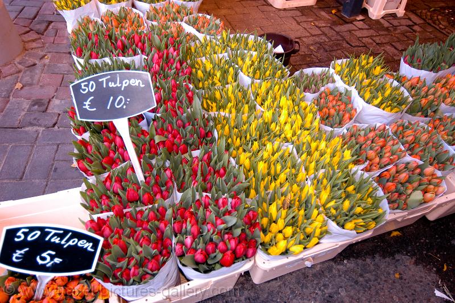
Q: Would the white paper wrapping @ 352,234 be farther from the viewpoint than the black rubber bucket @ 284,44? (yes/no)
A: No
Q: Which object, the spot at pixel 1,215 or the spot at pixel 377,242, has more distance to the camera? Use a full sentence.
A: Between the spot at pixel 377,242 and the spot at pixel 1,215, the one that lies farther from the camera is the spot at pixel 377,242.
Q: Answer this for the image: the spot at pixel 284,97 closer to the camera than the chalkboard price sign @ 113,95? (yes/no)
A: No
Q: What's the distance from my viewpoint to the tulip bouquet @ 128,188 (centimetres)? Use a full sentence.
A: The depth of the tulip bouquet @ 128,188 is 89.4 centimeters.
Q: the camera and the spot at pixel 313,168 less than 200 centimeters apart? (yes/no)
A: Yes
